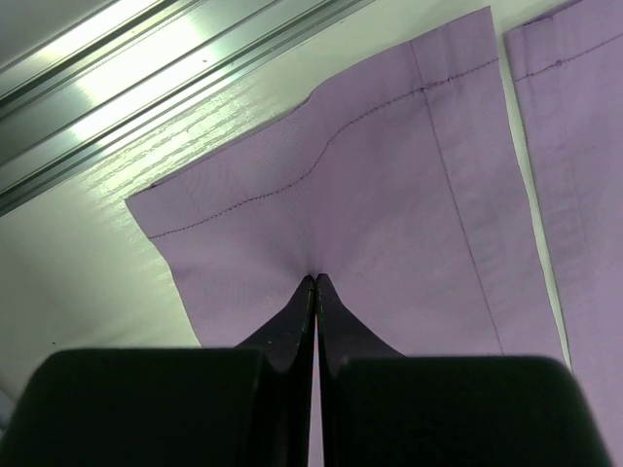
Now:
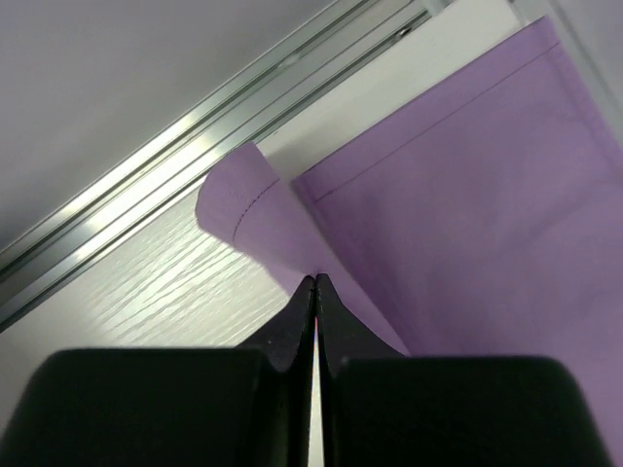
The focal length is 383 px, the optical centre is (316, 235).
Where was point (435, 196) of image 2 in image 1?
out of view
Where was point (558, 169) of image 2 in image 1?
out of view
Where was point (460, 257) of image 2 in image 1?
out of view
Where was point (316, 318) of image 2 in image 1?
on the gripper
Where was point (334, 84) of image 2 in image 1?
out of view
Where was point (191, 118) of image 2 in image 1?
out of view
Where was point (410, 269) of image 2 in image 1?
[608, 197]
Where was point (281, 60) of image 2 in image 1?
out of view
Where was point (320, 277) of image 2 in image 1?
on the gripper
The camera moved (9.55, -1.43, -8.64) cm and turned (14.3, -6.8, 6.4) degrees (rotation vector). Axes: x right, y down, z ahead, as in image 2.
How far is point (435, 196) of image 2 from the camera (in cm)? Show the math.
Same point in image 1: out of view, so can't triangulate
Estimated depth ≈ 24.2 cm
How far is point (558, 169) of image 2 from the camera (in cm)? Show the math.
Same point in image 1: out of view, so can't triangulate
Estimated depth ≈ 24.1 cm
